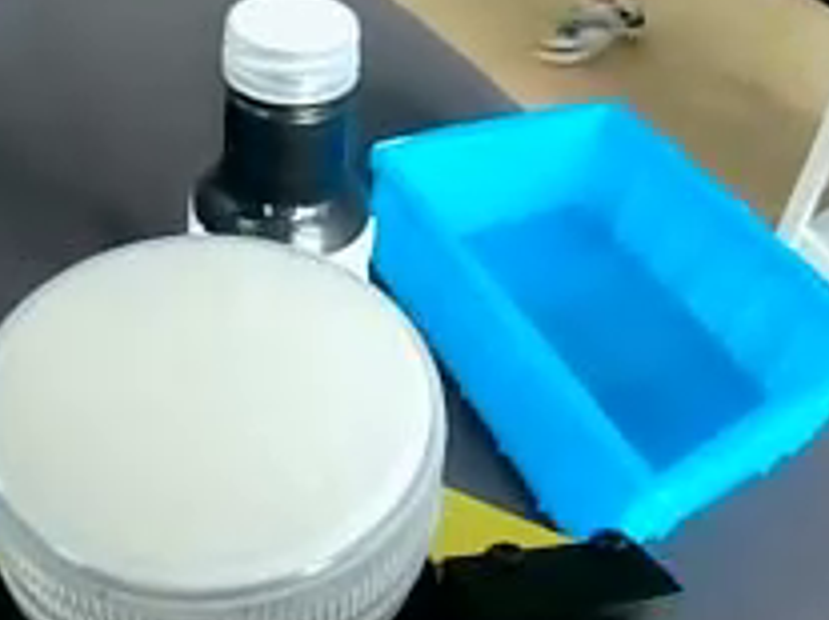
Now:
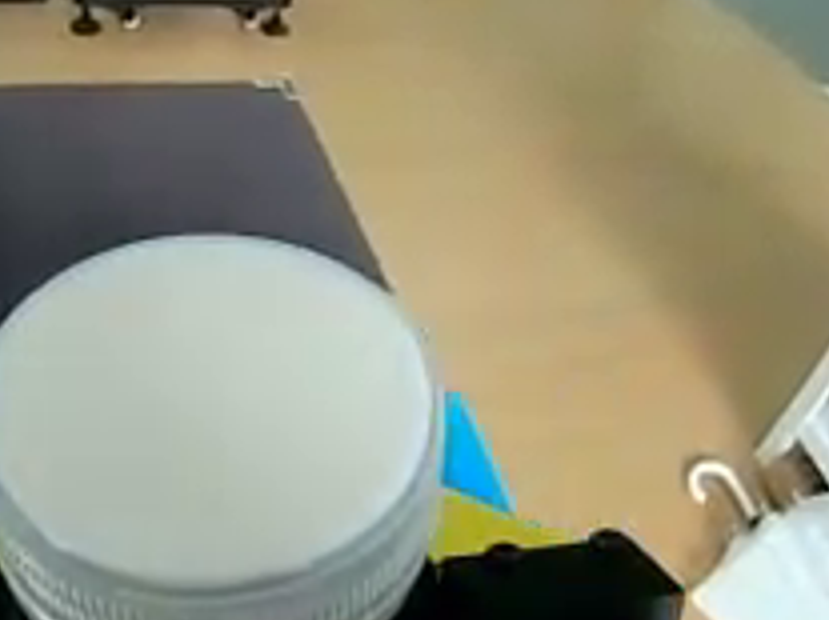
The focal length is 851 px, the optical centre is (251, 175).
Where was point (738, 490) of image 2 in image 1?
hidden
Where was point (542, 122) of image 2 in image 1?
[481, 16]
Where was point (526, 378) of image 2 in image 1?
hidden
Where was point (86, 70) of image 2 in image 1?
hidden
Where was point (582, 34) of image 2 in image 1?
out of view
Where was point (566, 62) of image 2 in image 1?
out of view
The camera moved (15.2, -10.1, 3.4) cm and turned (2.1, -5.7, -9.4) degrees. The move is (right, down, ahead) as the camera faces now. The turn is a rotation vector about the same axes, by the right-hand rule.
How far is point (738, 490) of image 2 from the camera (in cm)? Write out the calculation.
Match in image 1: hidden, so can't triangulate
Estimated depth ≈ 133.5 cm
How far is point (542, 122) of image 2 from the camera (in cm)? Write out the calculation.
Match in image 1: (481, 16)
Lens distortion: too large to triangulate
Estimated depth ≈ 239.3 cm
